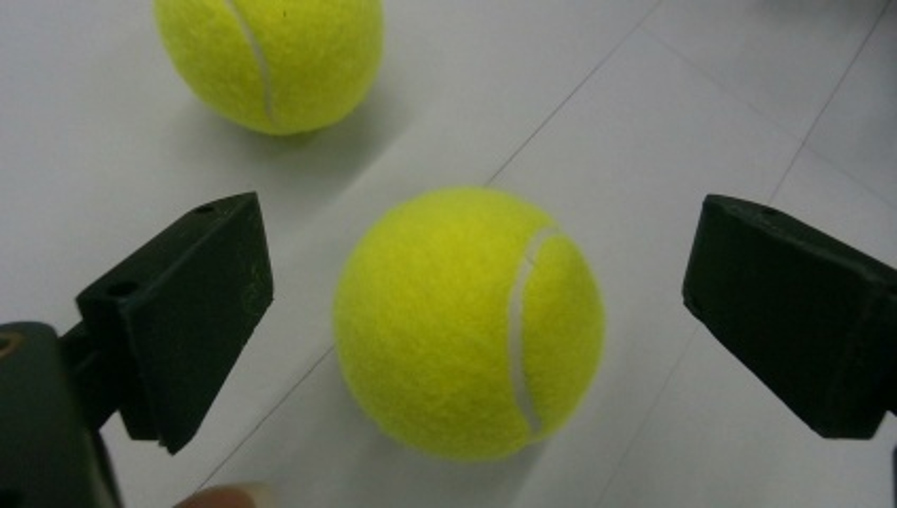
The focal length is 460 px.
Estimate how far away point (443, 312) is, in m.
0.09
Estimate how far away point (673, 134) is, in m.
0.20
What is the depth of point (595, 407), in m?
0.15
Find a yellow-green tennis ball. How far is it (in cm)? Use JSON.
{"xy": [276, 58], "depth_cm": 12.1}
